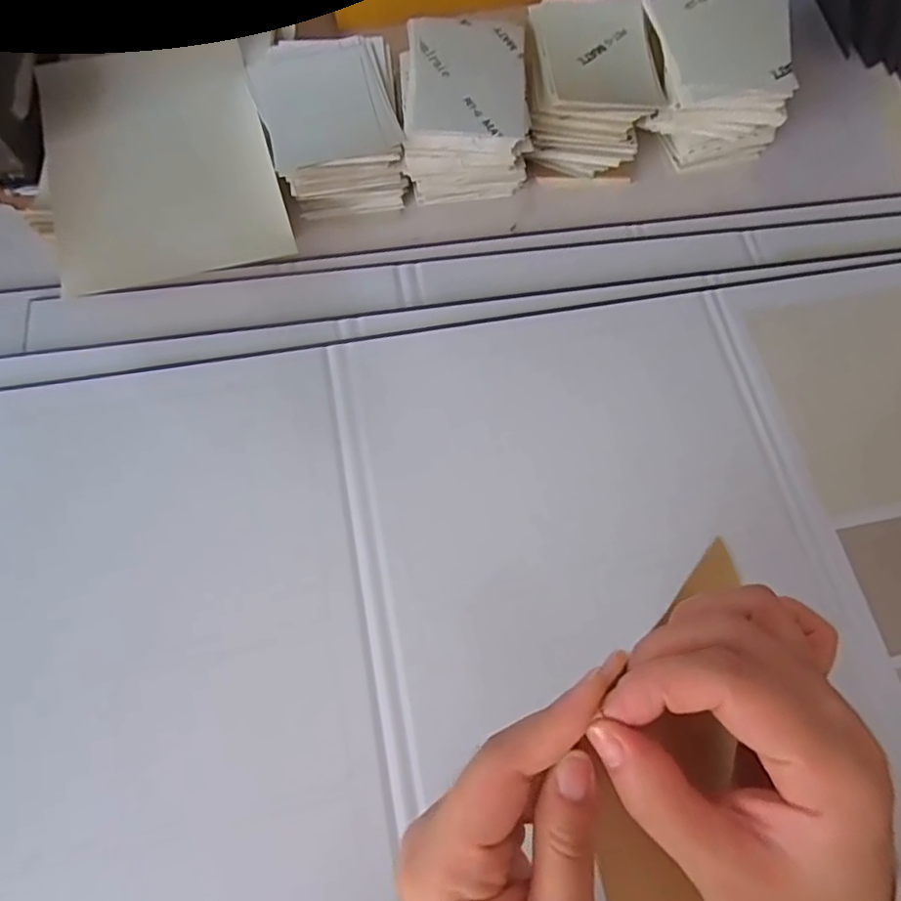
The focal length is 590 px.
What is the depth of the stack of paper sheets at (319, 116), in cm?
46.3
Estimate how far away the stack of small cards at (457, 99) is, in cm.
46.8
